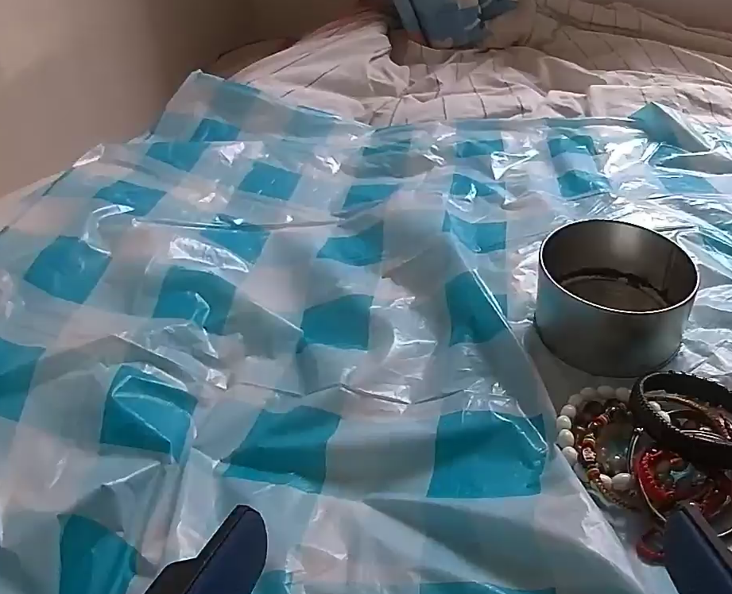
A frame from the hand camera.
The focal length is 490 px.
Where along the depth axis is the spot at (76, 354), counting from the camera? 10.6 inches
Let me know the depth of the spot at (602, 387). 9.3 inches
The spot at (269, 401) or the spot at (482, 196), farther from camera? the spot at (482, 196)
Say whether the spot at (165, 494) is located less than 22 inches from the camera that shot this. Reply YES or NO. YES
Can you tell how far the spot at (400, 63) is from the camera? 34.3 inches
